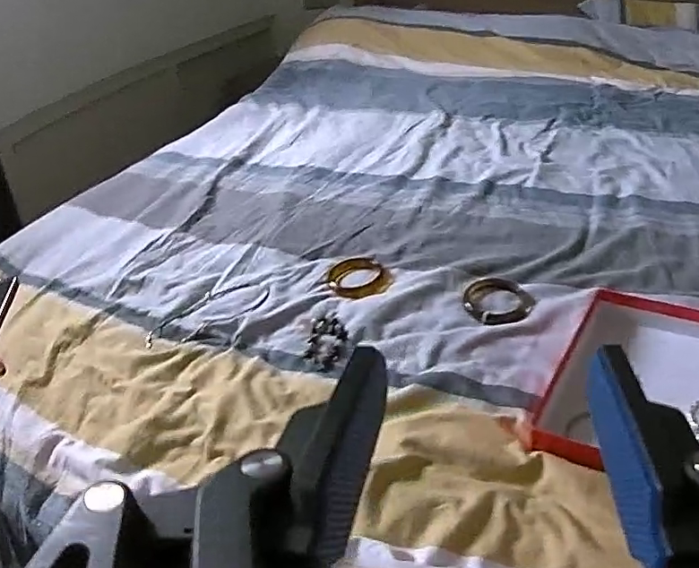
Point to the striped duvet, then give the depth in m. <542, 166>, 0.895m
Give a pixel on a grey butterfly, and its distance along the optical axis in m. The camera can't see the grey butterfly from here.
